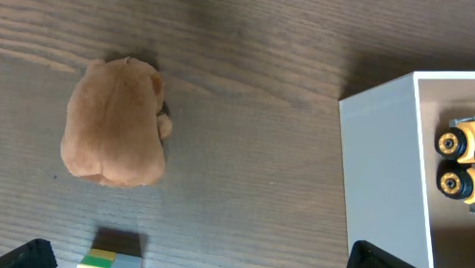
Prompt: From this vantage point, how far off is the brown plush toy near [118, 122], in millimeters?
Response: Depth: 228mm.

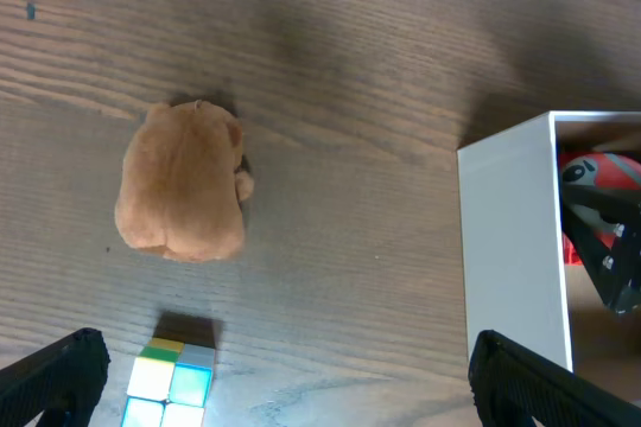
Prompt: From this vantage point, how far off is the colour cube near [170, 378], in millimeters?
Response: Depth: 252mm.

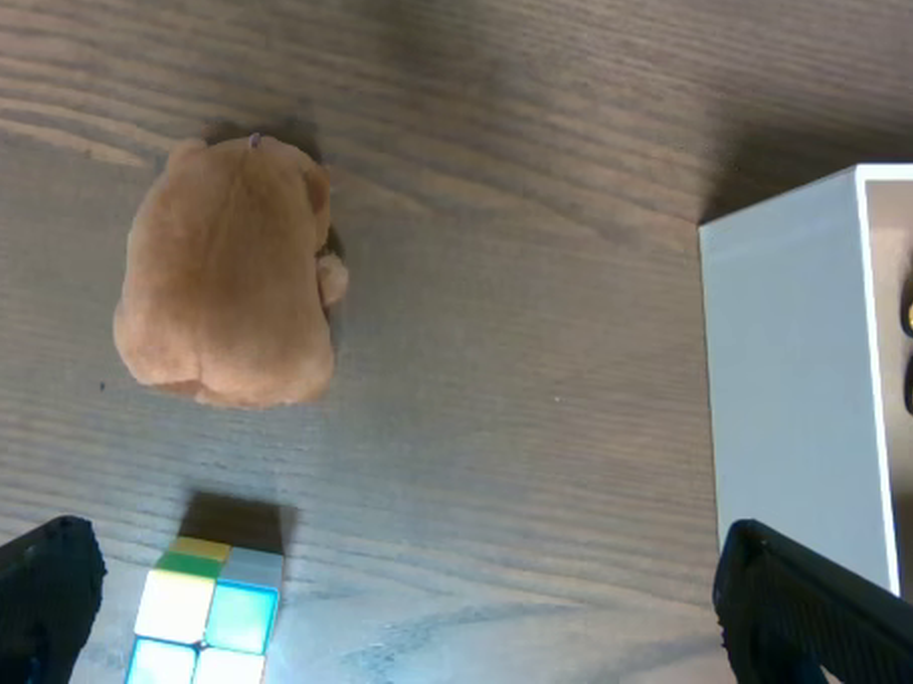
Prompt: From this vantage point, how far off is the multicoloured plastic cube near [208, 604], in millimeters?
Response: Depth: 252mm.

